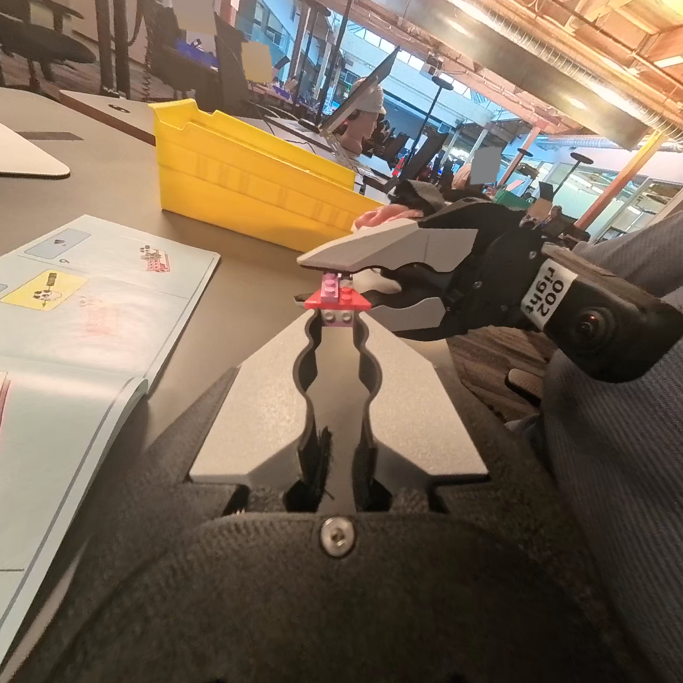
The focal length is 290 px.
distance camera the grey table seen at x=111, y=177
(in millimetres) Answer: I'd say 362 millimetres.
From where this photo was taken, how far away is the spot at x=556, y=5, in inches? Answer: Estimated at 157.0 inches.
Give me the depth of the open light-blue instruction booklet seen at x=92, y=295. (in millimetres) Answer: I'd say 206 millimetres.
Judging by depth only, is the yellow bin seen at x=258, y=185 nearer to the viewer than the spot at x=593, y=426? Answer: No.
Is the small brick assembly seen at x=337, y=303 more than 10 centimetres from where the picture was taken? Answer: Yes.
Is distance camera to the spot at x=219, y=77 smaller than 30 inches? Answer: No.
